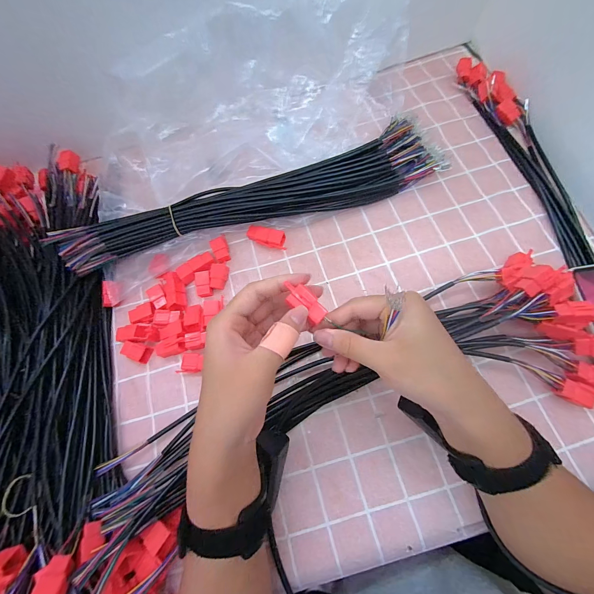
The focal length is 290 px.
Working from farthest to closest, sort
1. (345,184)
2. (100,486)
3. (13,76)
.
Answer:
(13,76), (345,184), (100,486)

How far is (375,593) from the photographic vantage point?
1.069ft

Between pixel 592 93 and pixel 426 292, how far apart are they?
338 mm

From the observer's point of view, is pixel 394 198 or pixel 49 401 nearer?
pixel 49 401

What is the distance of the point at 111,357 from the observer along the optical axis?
0.350 meters

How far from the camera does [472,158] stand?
1.342 ft

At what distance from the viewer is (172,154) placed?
41.1cm

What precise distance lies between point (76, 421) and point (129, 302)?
5.67 inches

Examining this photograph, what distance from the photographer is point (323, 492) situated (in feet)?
0.921

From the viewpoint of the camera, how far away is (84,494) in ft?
0.886

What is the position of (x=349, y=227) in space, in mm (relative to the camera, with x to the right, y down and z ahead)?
(70, -93, 383)

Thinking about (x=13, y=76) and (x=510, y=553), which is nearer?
(x=510, y=553)

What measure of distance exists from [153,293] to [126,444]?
0.172m

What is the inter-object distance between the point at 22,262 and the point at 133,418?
0.251m

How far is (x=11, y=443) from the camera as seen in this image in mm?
287

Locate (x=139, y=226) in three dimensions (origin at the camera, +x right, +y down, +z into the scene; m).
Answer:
(-0.209, -0.094, 0.380)

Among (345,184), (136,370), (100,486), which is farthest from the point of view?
(345,184)

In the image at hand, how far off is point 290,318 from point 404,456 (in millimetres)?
200

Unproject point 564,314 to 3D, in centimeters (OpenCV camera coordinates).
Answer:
(25.5, 1.7, 27.3)

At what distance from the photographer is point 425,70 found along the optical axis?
1.543 ft

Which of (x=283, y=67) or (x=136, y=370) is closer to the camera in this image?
(x=136, y=370)

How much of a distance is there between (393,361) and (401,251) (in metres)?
0.212

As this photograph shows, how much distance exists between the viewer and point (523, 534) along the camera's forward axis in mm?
231
